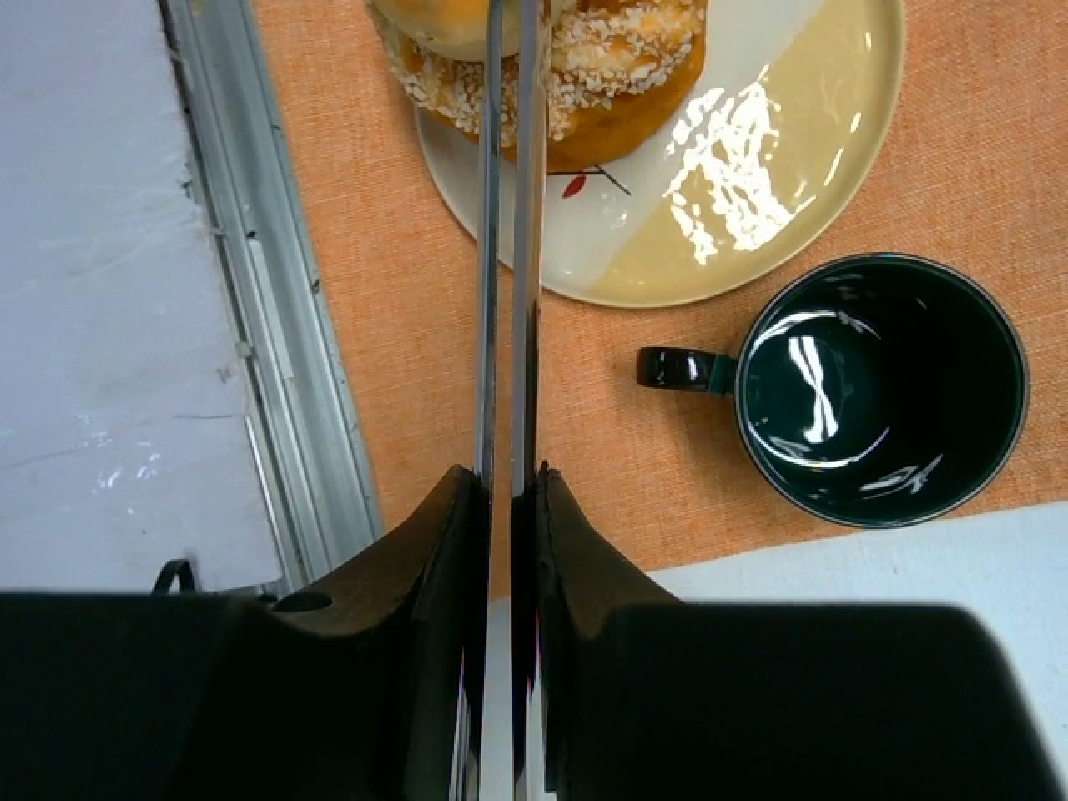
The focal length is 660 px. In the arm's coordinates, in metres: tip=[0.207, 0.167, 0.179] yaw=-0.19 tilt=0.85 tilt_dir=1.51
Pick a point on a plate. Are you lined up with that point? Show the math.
Plate: at (761, 157)
Going straight down, the gripper lands at: (570, 430)
Error right in the image ~ 0.083 m
Error up in the image ~ 0.120 m
Image right, in the arm's axes = (cos(yaw), sin(yaw)) = (cos(-0.19), sin(-0.19)) = (0.982, -0.189)
Image up, in the arm's axes = (-sin(yaw), cos(yaw)) = (0.189, 0.982)
Move = error right * image right + error up * image up = 0.083 * (0.982, -0.189) + 0.120 * (0.189, 0.982) = (0.104, 0.102) m
Goal = tip + move = (0.207, 0.167) + (0.104, 0.102) = (0.311, 0.269) m
Length of the move = sqrt(0.104**2 + 0.102**2) = 0.146 m
Lined up (within 0.02 m)? 0.146 >= 0.02, so no
